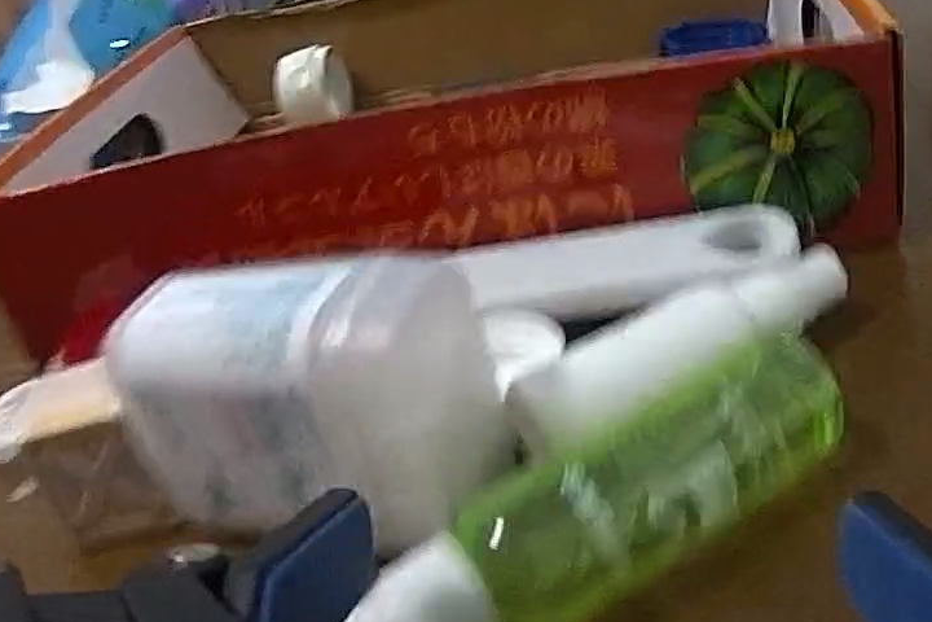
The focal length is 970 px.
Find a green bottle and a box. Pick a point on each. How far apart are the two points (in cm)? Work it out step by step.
Green bottle: pixel (581, 529), depth ≈ 18.2 cm
Box: pixel (517, 96), depth ≈ 27.8 cm
Difference in the image plane ≈ 10.4 cm
Depth difference = 27.8 - 18.2 = 9.6 cm
Straight-line distance = √(difference in the image plane² + depth difference²) = √(10.4² + 9.6²) = 14.2 cm
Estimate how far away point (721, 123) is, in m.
0.283
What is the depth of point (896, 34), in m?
0.269
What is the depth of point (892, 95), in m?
0.278
